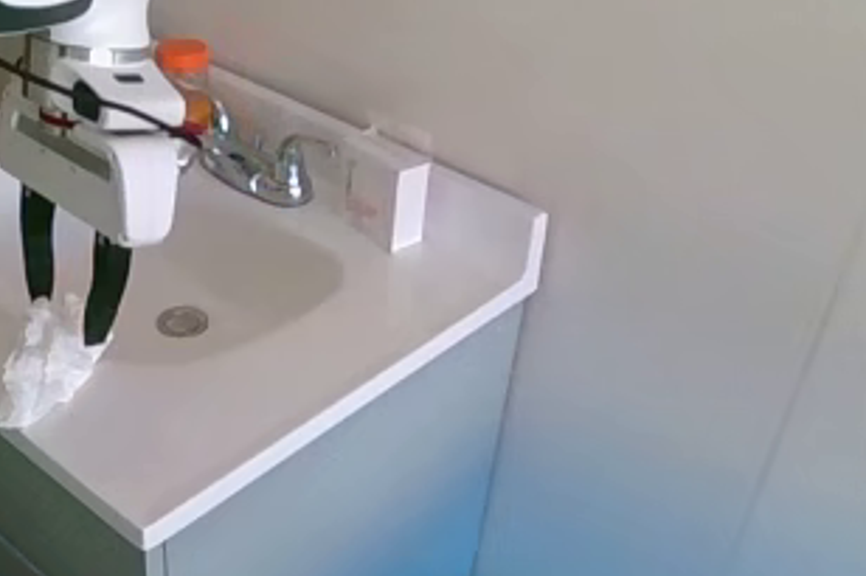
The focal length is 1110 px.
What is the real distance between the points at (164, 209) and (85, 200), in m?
0.07
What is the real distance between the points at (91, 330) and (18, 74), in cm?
21.5
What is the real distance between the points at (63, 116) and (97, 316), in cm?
14.8
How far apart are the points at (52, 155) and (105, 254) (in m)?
0.09
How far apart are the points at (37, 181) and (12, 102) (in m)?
0.07
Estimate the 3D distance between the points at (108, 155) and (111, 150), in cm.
2.3
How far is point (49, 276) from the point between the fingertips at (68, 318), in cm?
4.6
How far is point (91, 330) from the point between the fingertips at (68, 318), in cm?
5.1
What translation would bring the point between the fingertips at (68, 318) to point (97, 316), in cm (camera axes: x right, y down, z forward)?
3.1, -0.2, -4.7
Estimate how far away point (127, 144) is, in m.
0.74
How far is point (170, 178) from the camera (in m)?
0.76
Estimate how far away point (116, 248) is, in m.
0.80
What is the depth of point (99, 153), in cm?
77.4
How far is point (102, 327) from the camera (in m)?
0.83
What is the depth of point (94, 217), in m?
0.79
